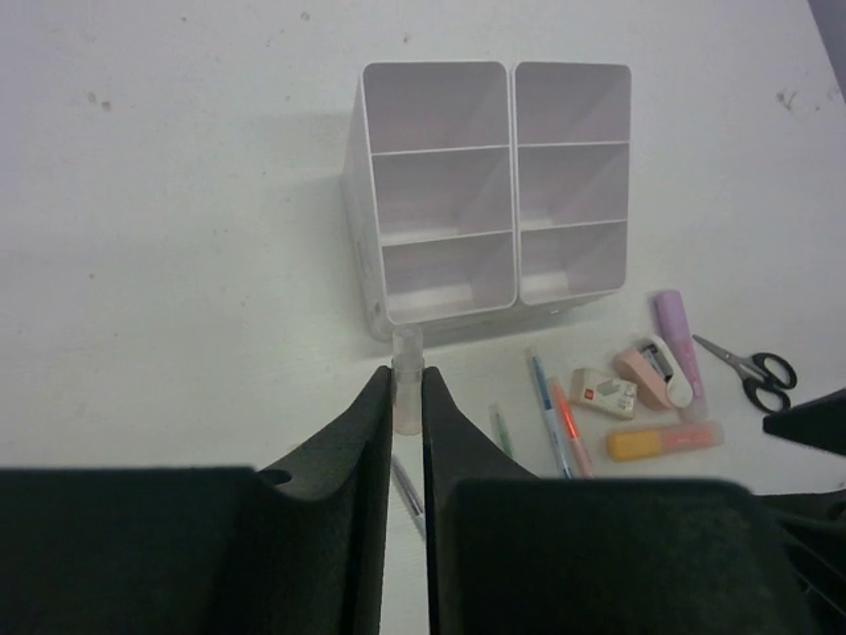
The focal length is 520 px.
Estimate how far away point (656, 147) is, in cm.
52.0
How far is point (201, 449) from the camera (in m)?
0.349
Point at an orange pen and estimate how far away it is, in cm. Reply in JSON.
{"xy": [583, 459], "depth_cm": 41.7}
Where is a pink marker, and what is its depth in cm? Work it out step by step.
Location: (674, 327)
Edge pixels: (664, 291), (697, 419)
Size in the image = √((697 − 664)² + (419 − 291)²) = 132 px
Actual size ≈ 11.7 cm
Distance = focal length × actual size ÷ size in the image = 520 × 11.7 ÷ 132 = 46.1 cm
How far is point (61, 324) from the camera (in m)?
0.342
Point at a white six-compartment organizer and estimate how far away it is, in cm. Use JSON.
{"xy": [485, 177], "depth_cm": 36.1}
